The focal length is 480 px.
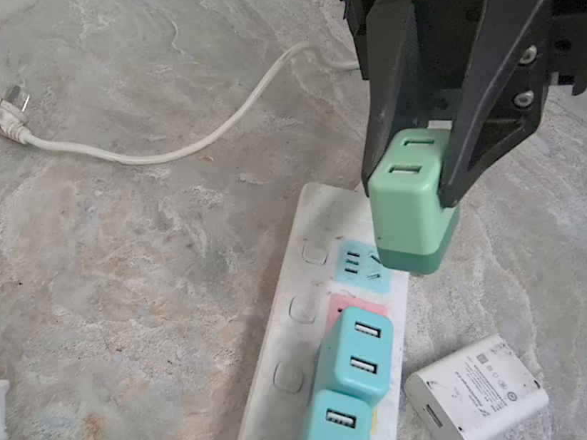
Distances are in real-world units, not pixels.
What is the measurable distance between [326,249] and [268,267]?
44 mm

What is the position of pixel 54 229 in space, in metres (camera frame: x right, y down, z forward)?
(-0.174, 0.007, 0.326)

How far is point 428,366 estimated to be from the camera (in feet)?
0.925

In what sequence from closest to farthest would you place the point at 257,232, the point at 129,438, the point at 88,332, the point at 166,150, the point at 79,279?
the point at 129,438 → the point at 88,332 → the point at 79,279 → the point at 257,232 → the point at 166,150

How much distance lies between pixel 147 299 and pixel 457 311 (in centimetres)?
20.6

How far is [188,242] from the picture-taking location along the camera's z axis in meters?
0.336

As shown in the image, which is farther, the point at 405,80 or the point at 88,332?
the point at 88,332

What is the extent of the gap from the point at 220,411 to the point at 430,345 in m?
0.140

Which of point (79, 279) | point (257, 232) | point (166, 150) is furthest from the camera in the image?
point (166, 150)

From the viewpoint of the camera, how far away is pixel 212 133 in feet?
1.344

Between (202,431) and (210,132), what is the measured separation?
23.8 centimetres

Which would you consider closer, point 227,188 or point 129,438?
point 129,438

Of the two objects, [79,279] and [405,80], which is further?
[79,279]

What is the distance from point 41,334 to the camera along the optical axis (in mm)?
276

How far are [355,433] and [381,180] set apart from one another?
10.0cm

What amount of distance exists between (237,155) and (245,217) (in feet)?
0.209

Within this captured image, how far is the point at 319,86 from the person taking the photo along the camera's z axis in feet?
1.544

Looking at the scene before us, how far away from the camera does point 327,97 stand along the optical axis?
462 millimetres

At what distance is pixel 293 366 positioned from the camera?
0.261 meters

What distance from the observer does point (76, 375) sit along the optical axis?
263mm

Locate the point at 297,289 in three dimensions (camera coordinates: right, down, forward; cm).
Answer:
(0.1, 4.1, 29.5)

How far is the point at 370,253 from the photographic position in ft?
1.050

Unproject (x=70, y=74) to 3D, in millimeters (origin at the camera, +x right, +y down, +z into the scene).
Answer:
(-212, -127, 436)
